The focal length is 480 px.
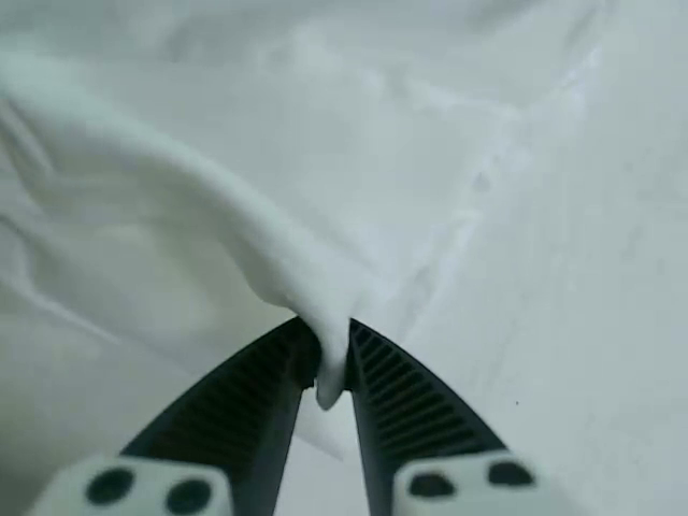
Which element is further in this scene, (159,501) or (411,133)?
(411,133)

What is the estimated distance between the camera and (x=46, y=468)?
0.159 metres

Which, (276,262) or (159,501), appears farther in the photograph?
(276,262)

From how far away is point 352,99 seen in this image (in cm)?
14.9

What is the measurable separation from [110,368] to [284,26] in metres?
0.119

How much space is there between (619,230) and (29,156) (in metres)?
0.185

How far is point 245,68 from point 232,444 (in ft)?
0.352

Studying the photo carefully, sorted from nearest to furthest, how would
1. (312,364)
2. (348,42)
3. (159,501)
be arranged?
(159,501)
(312,364)
(348,42)

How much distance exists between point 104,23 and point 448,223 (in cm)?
11.8

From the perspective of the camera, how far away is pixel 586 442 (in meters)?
0.180

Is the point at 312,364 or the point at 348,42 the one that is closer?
the point at 312,364

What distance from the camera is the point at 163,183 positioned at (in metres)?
0.141

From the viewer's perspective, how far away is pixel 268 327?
157 mm

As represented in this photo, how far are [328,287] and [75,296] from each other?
7.7 cm

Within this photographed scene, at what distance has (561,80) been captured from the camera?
0.154 m

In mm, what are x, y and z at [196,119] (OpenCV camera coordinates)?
(-47, -41, 143)

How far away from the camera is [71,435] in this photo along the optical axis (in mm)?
158

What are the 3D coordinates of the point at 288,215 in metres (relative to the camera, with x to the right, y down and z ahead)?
(-0.020, -0.013, 0.147)

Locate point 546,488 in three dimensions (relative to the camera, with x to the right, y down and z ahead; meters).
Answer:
(0.029, 0.035, 0.074)

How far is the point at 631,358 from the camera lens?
0.176m

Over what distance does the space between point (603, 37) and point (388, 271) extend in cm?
10.0

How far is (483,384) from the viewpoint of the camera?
171mm

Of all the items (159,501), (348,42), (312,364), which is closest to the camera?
(159,501)
